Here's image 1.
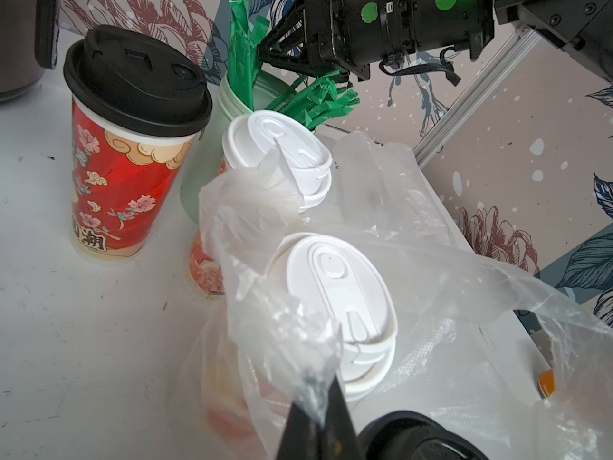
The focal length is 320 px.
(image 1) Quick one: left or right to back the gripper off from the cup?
right
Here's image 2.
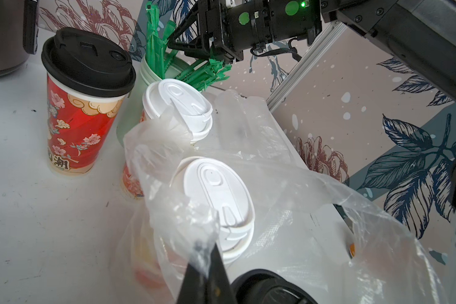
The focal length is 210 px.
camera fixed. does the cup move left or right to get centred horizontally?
right
